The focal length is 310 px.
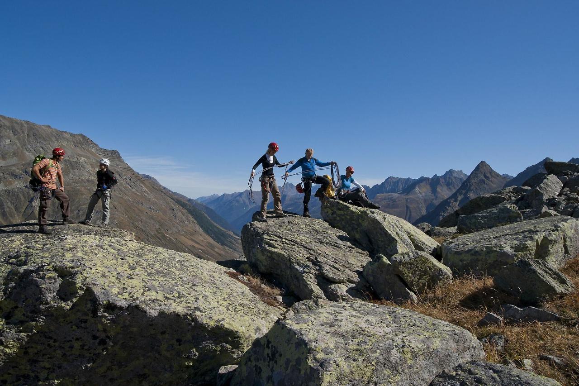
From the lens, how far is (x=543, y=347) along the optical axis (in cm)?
639

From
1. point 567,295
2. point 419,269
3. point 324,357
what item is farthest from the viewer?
point 419,269

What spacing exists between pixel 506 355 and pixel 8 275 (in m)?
10.3

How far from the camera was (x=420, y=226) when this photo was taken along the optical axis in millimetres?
37281

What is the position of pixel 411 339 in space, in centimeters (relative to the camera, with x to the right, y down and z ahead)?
(219, 262, 557)

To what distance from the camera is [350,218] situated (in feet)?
57.9

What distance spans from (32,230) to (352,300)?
12177 millimetres

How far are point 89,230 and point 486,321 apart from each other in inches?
542

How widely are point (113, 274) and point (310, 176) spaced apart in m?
13.7

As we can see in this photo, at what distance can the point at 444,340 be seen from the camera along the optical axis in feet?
18.6

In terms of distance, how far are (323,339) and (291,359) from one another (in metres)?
0.62

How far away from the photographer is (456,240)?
15.3 m

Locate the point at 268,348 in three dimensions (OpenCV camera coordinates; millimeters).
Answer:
(-389, 2873, 5742)

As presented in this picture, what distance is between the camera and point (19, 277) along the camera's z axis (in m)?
6.29

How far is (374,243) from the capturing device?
645 inches

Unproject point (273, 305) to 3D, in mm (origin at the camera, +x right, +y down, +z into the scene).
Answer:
(-550, 3859, 10625)

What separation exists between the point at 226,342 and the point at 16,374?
4116 millimetres

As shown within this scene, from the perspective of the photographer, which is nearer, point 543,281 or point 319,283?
point 543,281

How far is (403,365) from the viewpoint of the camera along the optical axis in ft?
16.8

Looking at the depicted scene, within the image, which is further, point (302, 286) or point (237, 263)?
point (237, 263)

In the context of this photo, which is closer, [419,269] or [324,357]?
[324,357]

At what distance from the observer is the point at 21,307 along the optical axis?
20.0 feet

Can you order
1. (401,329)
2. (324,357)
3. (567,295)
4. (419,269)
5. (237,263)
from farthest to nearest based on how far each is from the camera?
(237,263), (419,269), (567,295), (401,329), (324,357)
